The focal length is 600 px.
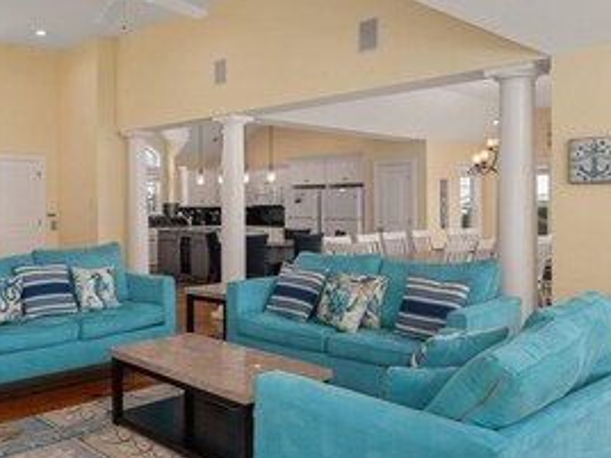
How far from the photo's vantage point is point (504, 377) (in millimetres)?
1724

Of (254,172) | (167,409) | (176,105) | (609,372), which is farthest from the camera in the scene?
(254,172)

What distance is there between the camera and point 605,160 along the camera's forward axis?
4.43 m

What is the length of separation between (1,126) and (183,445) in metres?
6.13

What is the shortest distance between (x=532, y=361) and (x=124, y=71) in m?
6.98

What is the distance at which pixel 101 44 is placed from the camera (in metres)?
7.52

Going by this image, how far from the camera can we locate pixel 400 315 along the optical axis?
13.8 feet

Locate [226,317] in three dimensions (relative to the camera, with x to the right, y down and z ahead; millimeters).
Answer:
(-652, 680, 4629)

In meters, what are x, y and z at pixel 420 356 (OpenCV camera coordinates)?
(0.38, 0.45, 2.30)

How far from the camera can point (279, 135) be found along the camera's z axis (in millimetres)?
12210

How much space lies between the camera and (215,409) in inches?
143

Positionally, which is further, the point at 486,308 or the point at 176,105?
the point at 176,105

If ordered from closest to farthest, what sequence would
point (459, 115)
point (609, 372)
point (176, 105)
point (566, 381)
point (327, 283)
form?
point (566, 381) → point (609, 372) → point (327, 283) → point (176, 105) → point (459, 115)

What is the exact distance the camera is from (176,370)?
3.15 meters

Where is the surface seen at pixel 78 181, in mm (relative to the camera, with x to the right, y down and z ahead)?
(-3185, -667, 7794)

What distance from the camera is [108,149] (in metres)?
7.60

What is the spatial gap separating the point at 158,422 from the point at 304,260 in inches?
74.3

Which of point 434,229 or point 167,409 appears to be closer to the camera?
point 167,409

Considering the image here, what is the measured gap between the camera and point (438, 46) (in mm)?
4967

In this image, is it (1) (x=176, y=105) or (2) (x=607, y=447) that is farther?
(1) (x=176, y=105)

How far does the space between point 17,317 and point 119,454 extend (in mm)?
1519

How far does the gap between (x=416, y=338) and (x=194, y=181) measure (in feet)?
31.2

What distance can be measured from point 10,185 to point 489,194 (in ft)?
26.5
